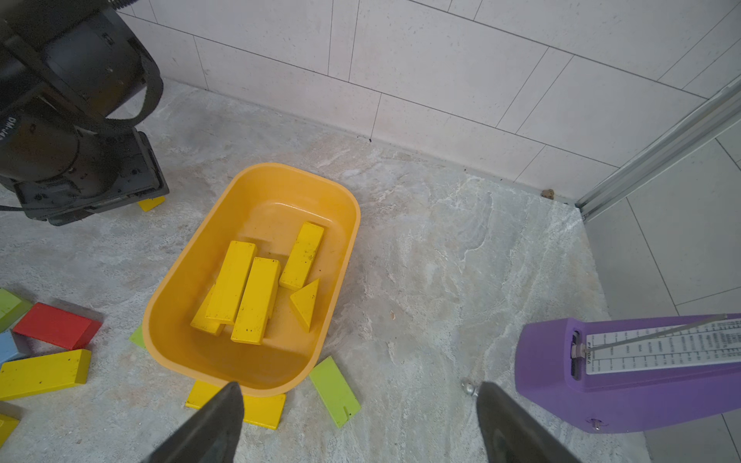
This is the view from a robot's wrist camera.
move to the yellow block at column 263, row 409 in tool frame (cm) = left: 9.7, down: 16.4, forward: 10.0
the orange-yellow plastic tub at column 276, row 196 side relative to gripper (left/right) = left
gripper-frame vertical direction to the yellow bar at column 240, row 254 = down
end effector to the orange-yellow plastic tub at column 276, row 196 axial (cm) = 30.9
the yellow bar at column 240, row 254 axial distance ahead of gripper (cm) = 21.1
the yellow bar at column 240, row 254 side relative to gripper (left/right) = left
